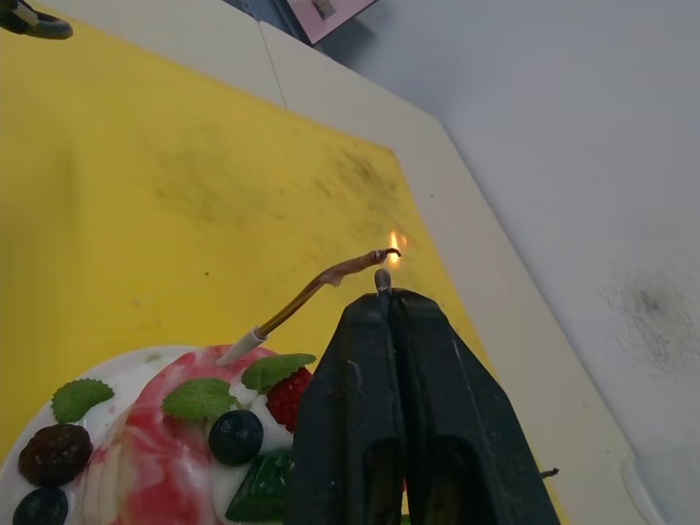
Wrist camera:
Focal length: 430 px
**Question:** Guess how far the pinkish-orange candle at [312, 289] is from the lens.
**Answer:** From the viewpoint of this photo, the pinkish-orange candle at [312, 289] is 5 inches away.

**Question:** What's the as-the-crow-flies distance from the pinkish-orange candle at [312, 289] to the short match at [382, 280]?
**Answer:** A straight line from the pinkish-orange candle at [312, 289] to the short match at [382, 280] would be 1 inch long.

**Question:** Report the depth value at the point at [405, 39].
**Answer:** The range from the camera to the point at [405, 39] is 37 inches.

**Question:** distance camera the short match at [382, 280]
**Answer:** The image puts the short match at [382, 280] at a depth of 4 inches.

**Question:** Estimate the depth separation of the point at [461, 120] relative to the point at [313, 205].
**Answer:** Relative to the point at [313, 205], the point at [461, 120] is further back by 17 inches.

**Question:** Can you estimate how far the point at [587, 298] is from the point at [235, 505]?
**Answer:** Measured in 3D, the distance from the point at [235, 505] to the point at [587, 298] is 23 inches.

